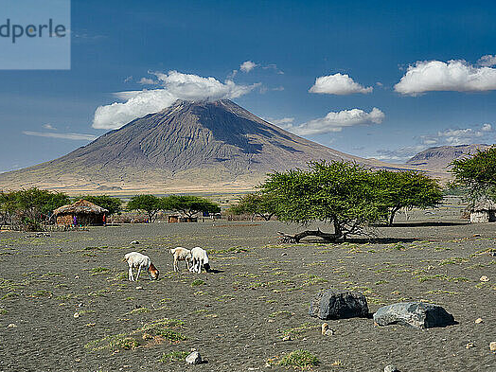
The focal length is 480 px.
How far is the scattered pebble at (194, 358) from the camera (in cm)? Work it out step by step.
Opposite edges: (185, 359), (202, 359)
Real size ≈ 29.2 cm
Size in the image = 202 - 185 = 17 px
Depth = focal length × real size / size in the image = 480 × 29.2 / 17 = 824.5 cm
